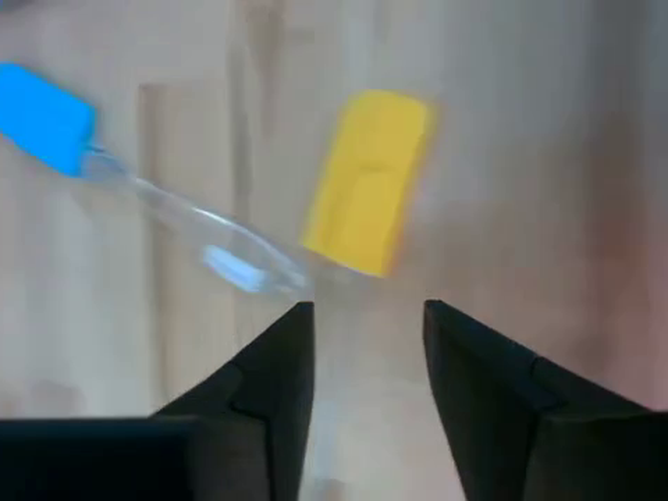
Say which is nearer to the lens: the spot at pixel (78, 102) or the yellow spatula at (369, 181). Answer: the yellow spatula at (369, 181)
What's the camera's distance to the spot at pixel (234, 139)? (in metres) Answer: 0.172 m
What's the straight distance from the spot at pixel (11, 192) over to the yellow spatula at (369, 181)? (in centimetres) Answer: 17.3 cm
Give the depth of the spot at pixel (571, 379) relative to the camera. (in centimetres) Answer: 6.9 cm
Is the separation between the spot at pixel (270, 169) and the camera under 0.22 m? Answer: yes
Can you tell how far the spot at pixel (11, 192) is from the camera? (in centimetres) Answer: 21.1 cm
